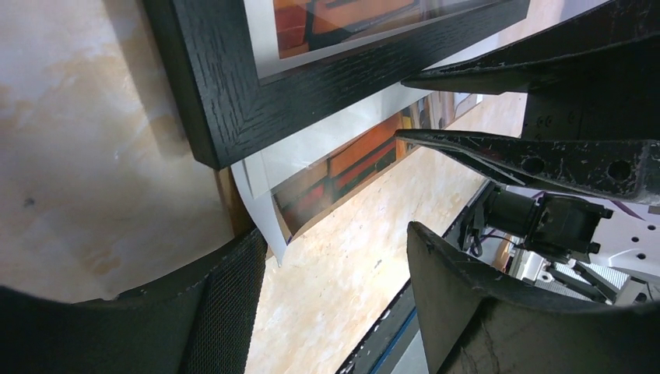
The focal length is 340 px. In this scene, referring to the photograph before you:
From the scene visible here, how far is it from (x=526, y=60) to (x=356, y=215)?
0.417 feet

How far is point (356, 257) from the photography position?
243 millimetres

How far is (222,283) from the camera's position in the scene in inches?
3.67

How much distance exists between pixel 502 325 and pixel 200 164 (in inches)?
4.07

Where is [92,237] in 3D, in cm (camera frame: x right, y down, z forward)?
(-7.2, 1.5, 9.9)

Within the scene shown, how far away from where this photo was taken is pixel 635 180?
0.386 ft

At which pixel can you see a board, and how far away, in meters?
(237, 206), 0.140 meters

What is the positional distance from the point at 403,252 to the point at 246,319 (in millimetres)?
226

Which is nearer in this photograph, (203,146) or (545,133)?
(203,146)

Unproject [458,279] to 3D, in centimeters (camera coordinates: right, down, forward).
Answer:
(3.1, 2.3, 8.5)

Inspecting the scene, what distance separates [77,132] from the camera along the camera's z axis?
88mm

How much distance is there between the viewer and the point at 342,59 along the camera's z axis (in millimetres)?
133

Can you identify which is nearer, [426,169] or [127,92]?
[127,92]

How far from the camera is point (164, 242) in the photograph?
0.388 ft

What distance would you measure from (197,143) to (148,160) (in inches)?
0.62

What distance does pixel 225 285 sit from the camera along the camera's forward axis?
0.312 ft

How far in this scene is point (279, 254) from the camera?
6.74 inches

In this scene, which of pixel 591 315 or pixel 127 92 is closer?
pixel 591 315
